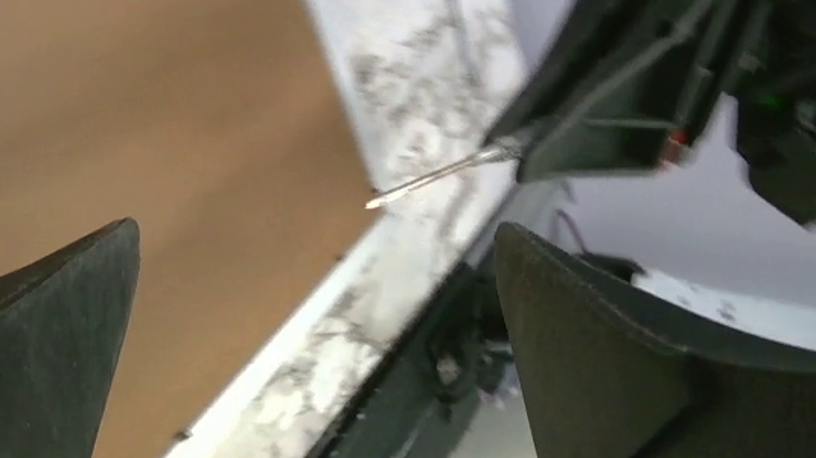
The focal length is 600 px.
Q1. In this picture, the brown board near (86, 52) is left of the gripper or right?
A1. Left

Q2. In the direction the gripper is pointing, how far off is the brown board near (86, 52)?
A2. 0.129 meters

